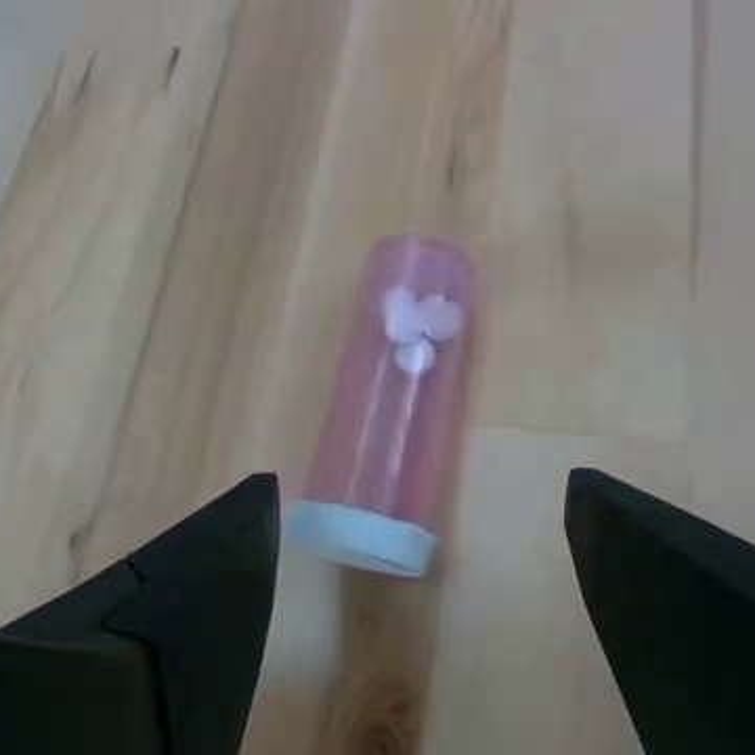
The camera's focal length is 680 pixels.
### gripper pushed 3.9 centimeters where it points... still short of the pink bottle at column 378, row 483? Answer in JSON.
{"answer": false}

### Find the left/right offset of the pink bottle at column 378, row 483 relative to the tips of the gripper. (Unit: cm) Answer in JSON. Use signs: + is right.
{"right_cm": -0.6}

